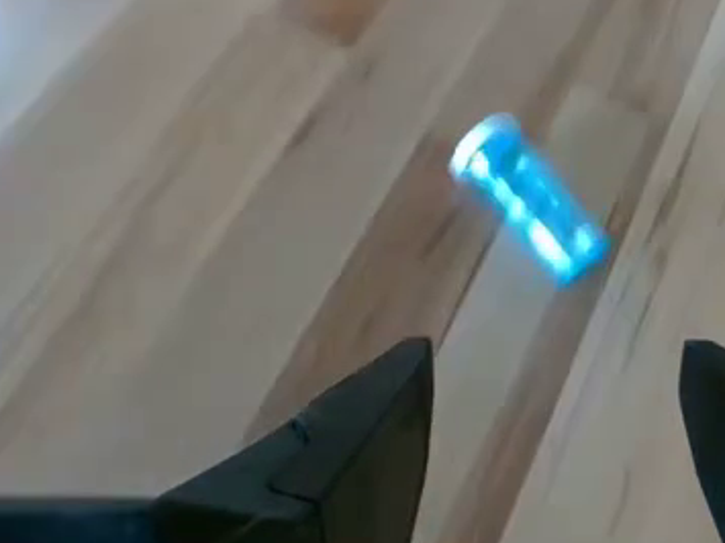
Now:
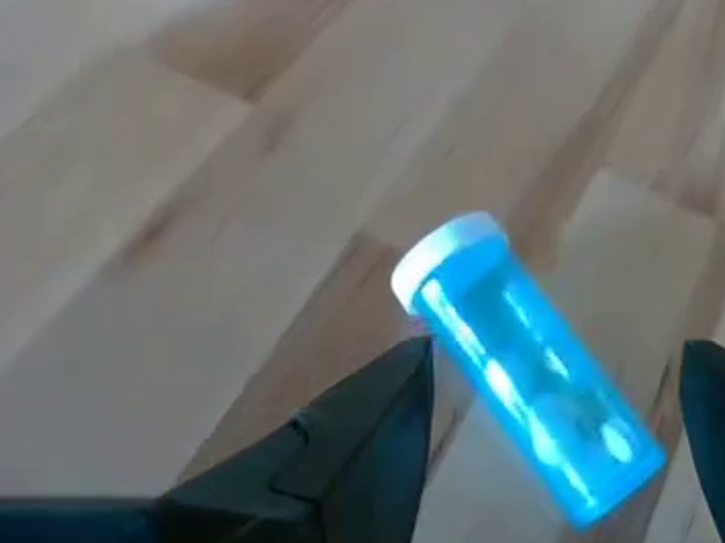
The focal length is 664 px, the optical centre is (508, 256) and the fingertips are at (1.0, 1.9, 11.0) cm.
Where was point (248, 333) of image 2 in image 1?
[354, 208]
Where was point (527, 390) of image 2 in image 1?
[534, 212]
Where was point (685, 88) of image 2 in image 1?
[633, 25]
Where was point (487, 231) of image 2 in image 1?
[509, 125]
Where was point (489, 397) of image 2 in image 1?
[509, 222]
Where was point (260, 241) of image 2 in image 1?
[366, 141]
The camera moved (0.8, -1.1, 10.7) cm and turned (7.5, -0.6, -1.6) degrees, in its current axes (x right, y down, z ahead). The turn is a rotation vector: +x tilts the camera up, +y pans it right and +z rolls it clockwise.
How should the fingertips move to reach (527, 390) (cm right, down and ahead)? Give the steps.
Same point in image 1: (534, 212)
Lens distortion: small
Corrected for the turn = (534, 212) rotated by (-7.5, 0.6, 1.6) degrees = (541, 300)
Parallax in y = 300 - 390 = -90 px
Pixels from centre = 300 - 256 = 44 px
Depth = (focal length × move down - pixels from centre × move ahead) / parallax = (664 × (-1.1) - 44 × 10.7) / (-90) = (-730.4 - 470.8) / (-90) = -1201.2 / (-90) = 13.3 cm
Right of the camera = (x - centre x) × depth / focal length = (527 - 508) × 13.3 / 664 = 0.4 cm
Down from the camera = (y - centre y) × depth / focal length = (390 - 256) × 13.3 / 664 = 2.7 cm
Offset = (right, down, depth) - fingertips = (0.4, 2.7, 13.3) - (1.0, 1.9, 11.0) = (-0.6, 0.8, 2.3) cm
Is that point where the fingertips would close? no
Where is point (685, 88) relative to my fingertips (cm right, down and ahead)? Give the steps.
Same point in image 1: (633, 25)
Lens distortion: small
Corrected for the turn = (633, 25) rotated by (-7.5, 0.6, 1.6) degrees = (641, 122)
Parallax in x = 641 - 685 = -44 px
Pixels from centre = 641 - 508 = 133 px
Depth = (focal length × move right - pixels from centre × move ahead) / parallax = (664 × 0.8 - 133 × 10.7) / (-44) = (531.2 - 1423.1) / (-44) = -891.9 / (-44) = 20.3 cm
Right of the camera = (x - centre x) × depth / focal length = (685 - 508) × 20.3 / 664 = 5.4 cm
Down from the camera = (y - centre y) × depth / focal length = (88 - 256) × 20.3 / 664 = -5.1 cm
Offset = (right, down, depth) - fingertips = (5.4, -5.1, 20.3) - (1.0, 1.9, 11.0) = (4.4, -7.0, 9.3) cm
Is that point where the fingertips would close? no
